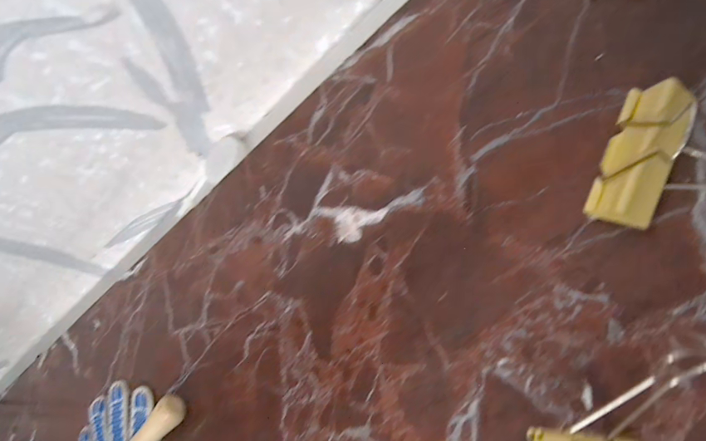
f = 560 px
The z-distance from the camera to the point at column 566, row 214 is 26 centimeters.
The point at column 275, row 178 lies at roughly 40 centimeters from the camera.
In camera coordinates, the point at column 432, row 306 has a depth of 30 centimeters.
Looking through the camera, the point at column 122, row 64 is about 40 centimeters away.
